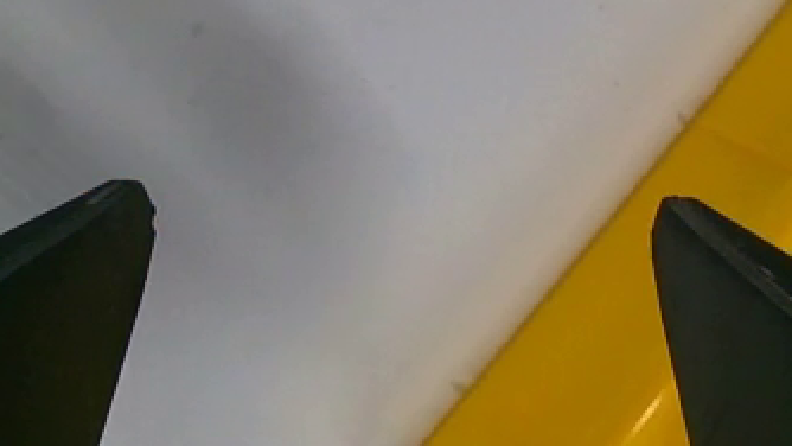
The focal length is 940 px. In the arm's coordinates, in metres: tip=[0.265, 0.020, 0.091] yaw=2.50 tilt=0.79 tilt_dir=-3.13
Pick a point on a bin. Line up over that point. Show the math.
Bin: at (743, 167)
Going straight down, the gripper lands at: (185, 58)
Offset right in the image: about 0.168 m
Offset up in the image: about -0.068 m
Image right, in the arm's axes = (cos(yaw), sin(yaw)) = (cos(2.50), sin(2.50)) = (-0.801, 0.598)
Image up, in the arm's axes = (-sin(yaw), cos(yaw)) = (-0.598, -0.801)
Move = offset right * image right + offset up * image up = 0.168 * (-0.801, 0.598) + (-0.068) * (-0.598, -0.801) = (-0.094, 0.155) m
Target = tip + move = (0.265, 0.020) + (-0.094, 0.155) = (0.171, 0.175) m
Length of the move = sqrt((-0.094)^2 + 0.155^2) = 0.181 m
Lined up before the move (within 0.02 m)? 0.181 >= 0.02, so no
